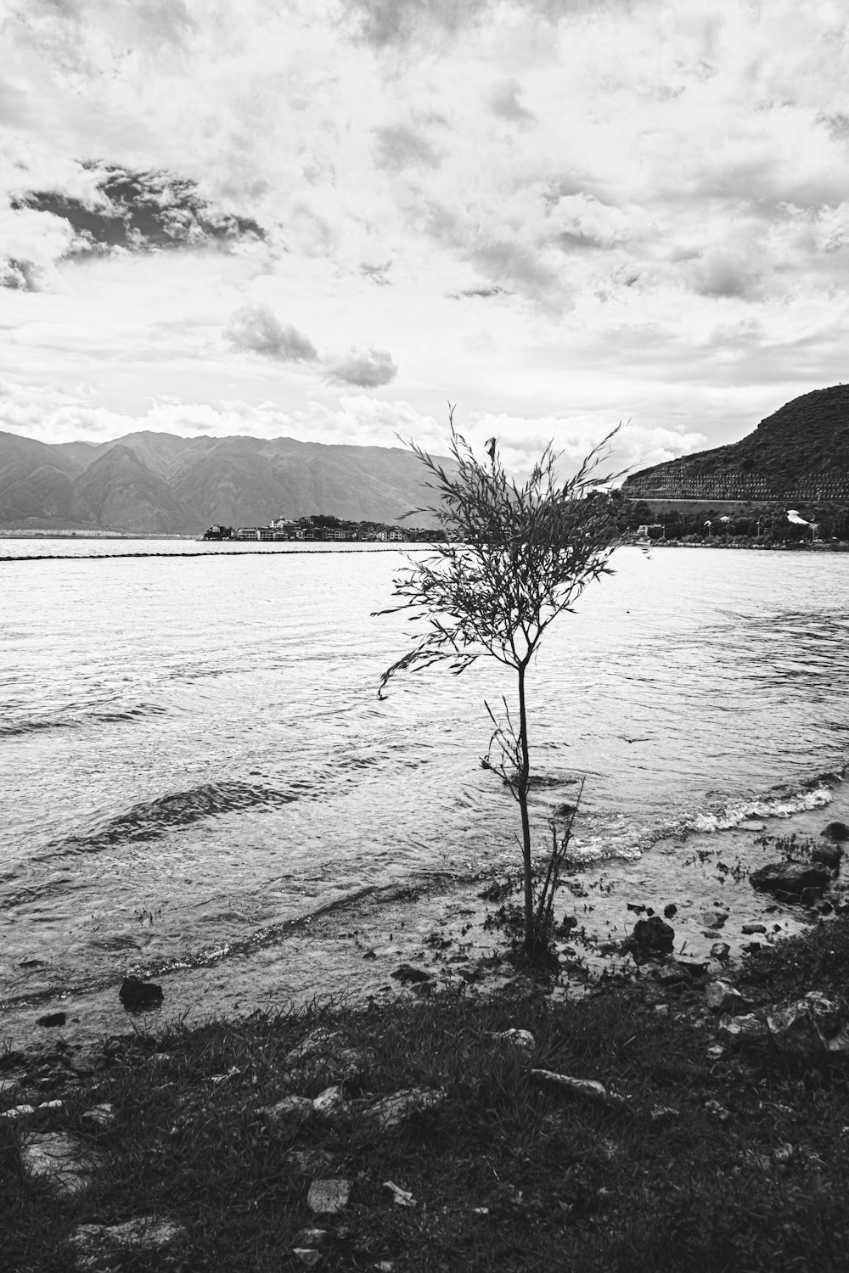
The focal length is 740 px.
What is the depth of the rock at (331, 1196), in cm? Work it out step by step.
Opposite edges: (306, 1196), (349, 1196)
True size ≈ 35.5 cm
Apparent size = 349 - 306 = 43 px
Distance = focal length · true size / apparent size = 740 · 35.5 / 43 = 610.9 cm
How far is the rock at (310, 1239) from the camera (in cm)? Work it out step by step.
Opposite edges: (295, 1236), (326, 1237)
True size ≈ 24.5 cm
Apparent size = √((326 - 295)² + (1237 - 1236)²) = 31 px
Distance = focal length · true size / apparent size = 740 · 24.5 / 31 = 584.8 cm
